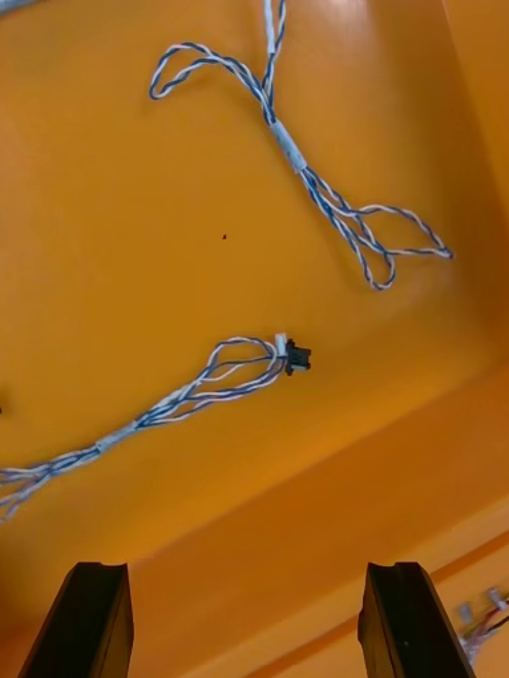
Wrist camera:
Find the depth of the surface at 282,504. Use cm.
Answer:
24.0 cm
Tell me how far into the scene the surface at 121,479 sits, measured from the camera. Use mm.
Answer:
228 mm
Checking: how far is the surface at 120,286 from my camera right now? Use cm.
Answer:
20.1 cm
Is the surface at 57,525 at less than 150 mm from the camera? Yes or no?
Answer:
no
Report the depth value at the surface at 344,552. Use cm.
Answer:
20.3 cm
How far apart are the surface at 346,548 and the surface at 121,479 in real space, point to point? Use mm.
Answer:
98 mm
